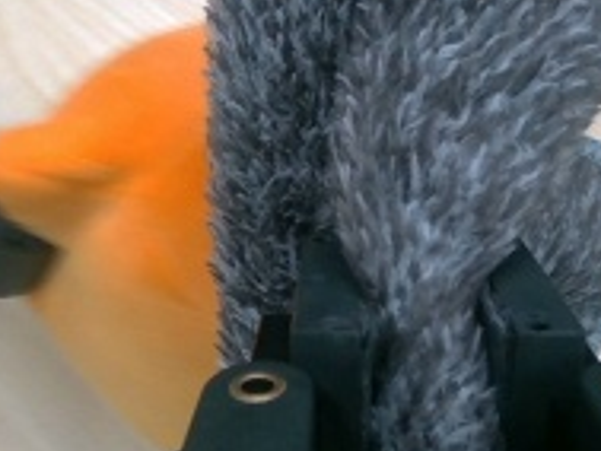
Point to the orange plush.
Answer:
(128,281)

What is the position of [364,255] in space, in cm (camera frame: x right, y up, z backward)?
(0.8, -0.4, -8.7)

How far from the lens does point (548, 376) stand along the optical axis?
75 mm

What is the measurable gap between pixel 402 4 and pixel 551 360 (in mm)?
45

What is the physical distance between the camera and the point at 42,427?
22.9 centimetres

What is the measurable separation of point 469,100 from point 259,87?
1.08 inches

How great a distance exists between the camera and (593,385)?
0.069m

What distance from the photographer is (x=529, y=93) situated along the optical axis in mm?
82

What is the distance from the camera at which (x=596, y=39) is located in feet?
0.267

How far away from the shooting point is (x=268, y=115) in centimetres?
9.2

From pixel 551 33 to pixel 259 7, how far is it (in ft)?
0.119

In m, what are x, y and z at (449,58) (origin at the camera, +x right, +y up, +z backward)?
(0.018, 0.020, -0.082)

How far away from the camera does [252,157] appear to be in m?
0.095

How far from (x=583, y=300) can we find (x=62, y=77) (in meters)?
0.243

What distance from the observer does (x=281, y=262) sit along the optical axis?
10.0cm
